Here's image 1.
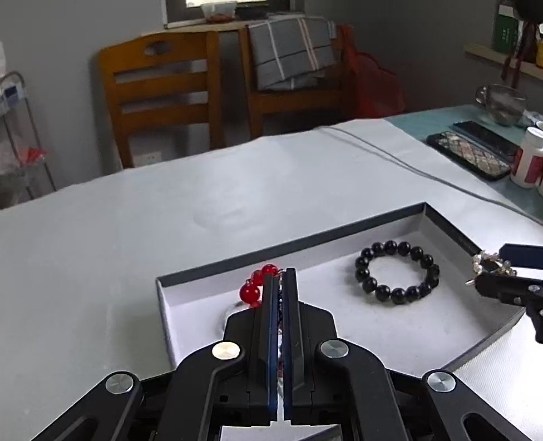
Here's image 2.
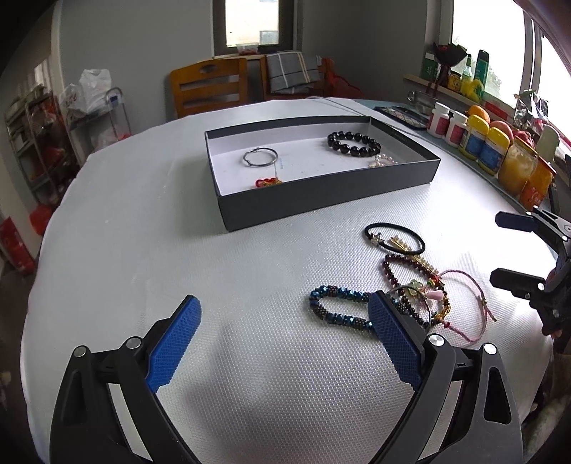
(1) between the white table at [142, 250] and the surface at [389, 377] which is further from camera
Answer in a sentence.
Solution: Of the white table at [142, 250] and the surface at [389, 377], the one with the larger depth is the white table at [142, 250].
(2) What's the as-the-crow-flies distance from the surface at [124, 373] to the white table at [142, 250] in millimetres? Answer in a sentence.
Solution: The surface at [124, 373] and the white table at [142, 250] sit about 160 millimetres from each other.
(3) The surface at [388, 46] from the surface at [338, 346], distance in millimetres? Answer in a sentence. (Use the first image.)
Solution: The surface at [388, 46] and the surface at [338, 346] are 1378 millimetres apart.
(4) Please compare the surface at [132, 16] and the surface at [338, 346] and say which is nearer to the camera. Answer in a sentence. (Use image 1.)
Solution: From the camera's viewpoint, the closer of the surface at [132, 16] and the surface at [338, 346] is the surface at [338, 346].
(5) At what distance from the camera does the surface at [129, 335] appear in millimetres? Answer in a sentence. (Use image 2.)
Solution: Along the camera's viewing axis, the surface at [129, 335] is 123 millimetres out.
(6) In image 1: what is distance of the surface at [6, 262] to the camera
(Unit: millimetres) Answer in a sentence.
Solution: By my estimate, the surface at [6, 262] is 345 millimetres from the camera.
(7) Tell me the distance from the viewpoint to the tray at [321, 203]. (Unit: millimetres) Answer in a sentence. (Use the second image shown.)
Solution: From where the picture was taken, the tray at [321, 203] is about 214 millimetres away.
